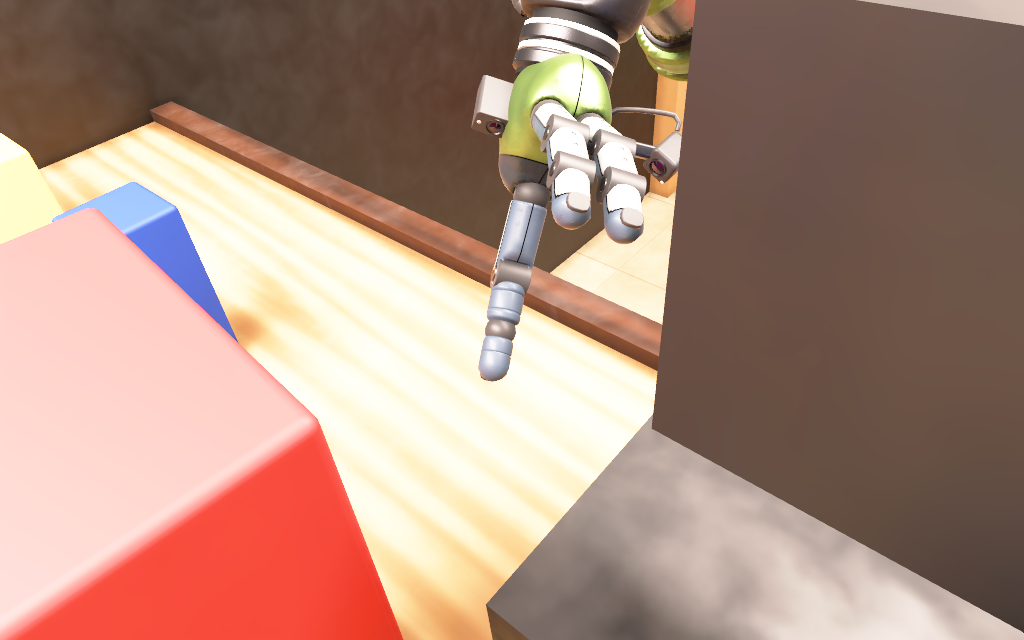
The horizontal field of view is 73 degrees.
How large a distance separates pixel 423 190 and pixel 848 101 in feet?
5.289

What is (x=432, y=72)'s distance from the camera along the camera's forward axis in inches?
63.25

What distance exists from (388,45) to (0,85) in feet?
2.365

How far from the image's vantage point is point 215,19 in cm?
118.2

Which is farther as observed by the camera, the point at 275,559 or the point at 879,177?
the point at 275,559

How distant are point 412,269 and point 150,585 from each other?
646 millimetres

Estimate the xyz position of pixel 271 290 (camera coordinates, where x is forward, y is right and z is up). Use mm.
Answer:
(802, -277, 34)

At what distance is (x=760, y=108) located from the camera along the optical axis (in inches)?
7.73

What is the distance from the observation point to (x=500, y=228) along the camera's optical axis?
205.5 cm

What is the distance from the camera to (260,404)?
0.204 m

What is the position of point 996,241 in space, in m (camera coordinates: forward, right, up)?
(0.175, 0.122, 0.020)

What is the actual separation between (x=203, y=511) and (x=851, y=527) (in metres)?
0.227

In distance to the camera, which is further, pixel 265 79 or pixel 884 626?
pixel 265 79

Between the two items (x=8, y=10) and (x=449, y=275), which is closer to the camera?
(x=449, y=275)

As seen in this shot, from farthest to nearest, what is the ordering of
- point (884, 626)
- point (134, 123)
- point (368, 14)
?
point (368, 14) → point (134, 123) → point (884, 626)

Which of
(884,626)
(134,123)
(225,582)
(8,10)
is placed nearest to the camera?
(225,582)

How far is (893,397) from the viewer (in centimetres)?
22.0

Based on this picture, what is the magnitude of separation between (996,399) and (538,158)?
0.821 ft

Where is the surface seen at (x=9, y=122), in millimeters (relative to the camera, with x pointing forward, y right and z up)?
(1015, -733, 288)

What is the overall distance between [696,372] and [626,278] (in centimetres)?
208.5

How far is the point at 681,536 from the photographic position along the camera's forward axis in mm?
372

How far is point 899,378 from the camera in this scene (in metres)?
0.215

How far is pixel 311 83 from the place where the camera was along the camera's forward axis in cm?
137.4
